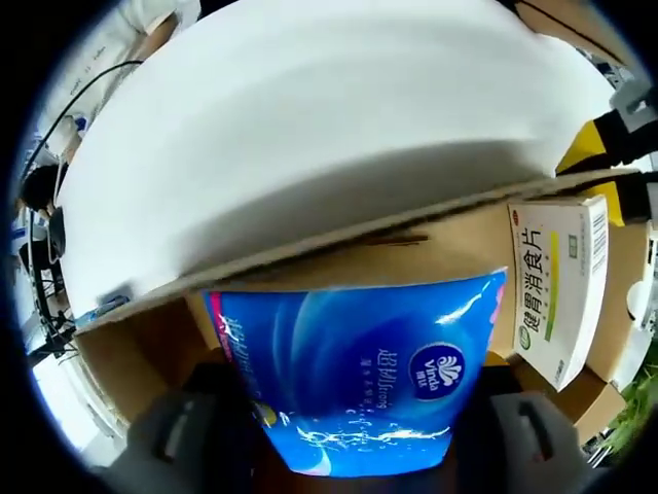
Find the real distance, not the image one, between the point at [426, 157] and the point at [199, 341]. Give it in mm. around 188 mm
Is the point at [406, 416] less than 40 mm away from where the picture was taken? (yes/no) no
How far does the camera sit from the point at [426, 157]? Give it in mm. around 107 mm
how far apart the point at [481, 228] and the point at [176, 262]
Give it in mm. around 200 mm
